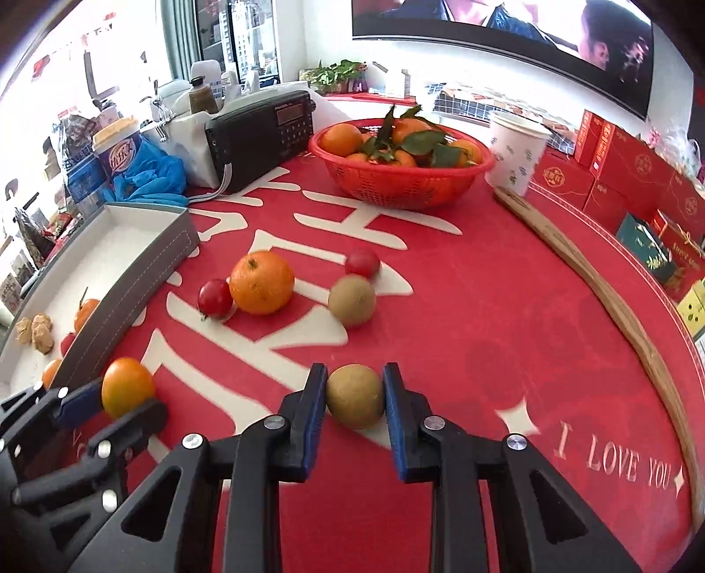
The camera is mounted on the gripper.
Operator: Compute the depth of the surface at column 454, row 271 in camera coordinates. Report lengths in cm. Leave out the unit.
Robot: 17.3
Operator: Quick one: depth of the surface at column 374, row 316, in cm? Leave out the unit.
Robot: 15.3
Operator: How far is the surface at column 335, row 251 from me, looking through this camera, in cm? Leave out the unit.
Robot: 18.9
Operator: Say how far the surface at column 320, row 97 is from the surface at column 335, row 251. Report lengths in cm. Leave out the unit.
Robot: 28.8
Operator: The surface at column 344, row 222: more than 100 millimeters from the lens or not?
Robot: yes
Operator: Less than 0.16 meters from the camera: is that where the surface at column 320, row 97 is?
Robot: no
